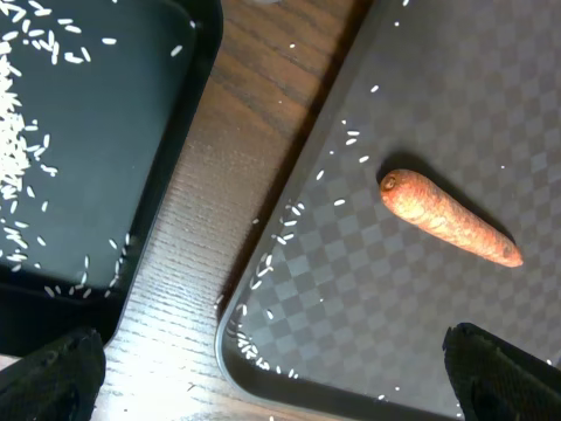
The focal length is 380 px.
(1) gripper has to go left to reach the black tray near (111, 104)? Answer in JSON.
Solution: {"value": true}
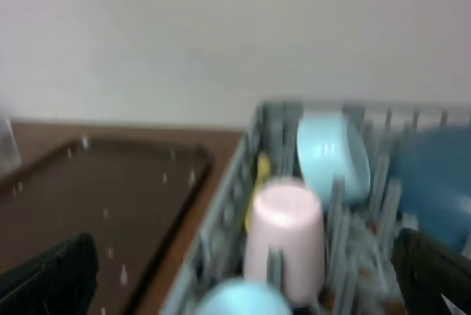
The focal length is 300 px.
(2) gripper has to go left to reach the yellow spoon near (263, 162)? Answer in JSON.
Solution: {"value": false}
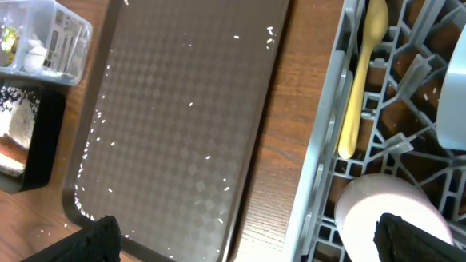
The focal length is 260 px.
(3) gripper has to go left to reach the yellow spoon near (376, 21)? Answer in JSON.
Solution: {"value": false}
